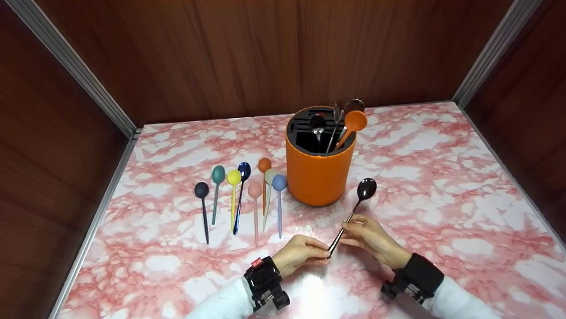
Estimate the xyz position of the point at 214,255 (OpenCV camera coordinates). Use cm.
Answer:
(-15.4, 22.3, 55.8)

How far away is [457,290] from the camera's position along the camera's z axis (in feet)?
1.225

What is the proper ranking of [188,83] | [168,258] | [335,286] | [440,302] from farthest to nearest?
[188,83]
[168,258]
[335,286]
[440,302]

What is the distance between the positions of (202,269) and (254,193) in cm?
22.1

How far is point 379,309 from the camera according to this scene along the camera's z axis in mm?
470

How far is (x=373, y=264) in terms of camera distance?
0.516 m

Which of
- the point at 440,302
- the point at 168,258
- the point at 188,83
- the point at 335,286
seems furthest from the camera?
the point at 188,83

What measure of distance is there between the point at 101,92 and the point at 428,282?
0.967m

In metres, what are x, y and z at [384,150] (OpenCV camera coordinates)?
(0.318, -0.034, 0.698)

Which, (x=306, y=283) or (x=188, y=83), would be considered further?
(x=188, y=83)

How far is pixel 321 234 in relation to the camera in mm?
564

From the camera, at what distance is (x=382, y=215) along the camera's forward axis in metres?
0.583

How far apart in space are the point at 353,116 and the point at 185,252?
1.626 ft

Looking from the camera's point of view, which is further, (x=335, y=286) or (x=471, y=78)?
(x=471, y=78)

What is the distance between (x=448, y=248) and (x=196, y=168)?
0.687 meters

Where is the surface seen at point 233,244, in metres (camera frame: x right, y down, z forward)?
(-0.112, 0.202, 0.570)

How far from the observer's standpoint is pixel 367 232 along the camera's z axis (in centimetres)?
45.5

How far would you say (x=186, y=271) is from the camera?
21.32 inches

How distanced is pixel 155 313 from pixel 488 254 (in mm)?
734

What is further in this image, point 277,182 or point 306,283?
point 277,182

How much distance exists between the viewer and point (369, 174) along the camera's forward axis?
65.6cm

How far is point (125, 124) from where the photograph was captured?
32.83 inches

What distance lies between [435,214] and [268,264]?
17.24 inches
